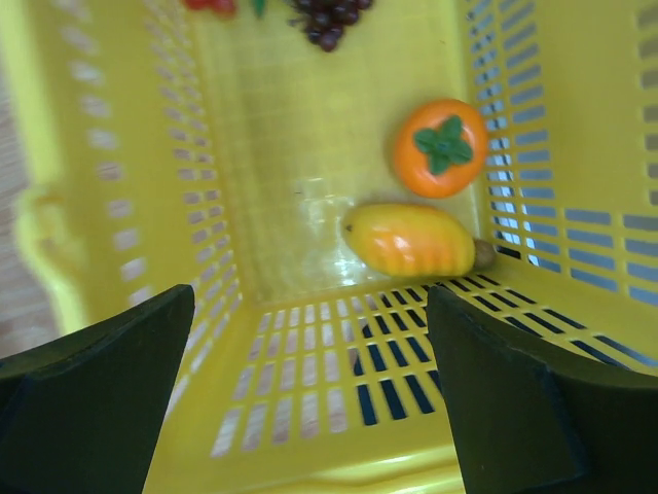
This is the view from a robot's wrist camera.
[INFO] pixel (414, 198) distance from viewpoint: 0.402 metres.
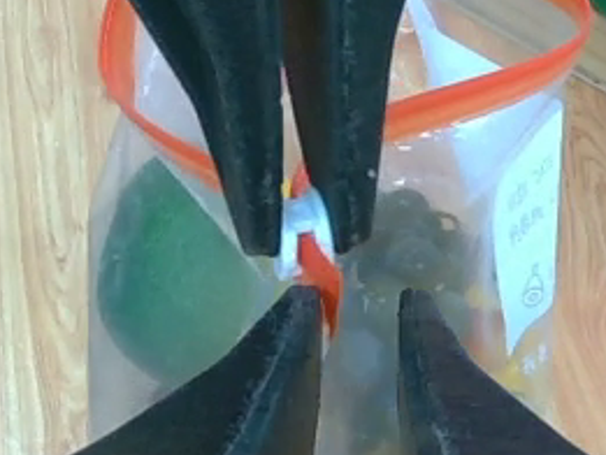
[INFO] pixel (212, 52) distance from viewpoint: 0.124 metres.
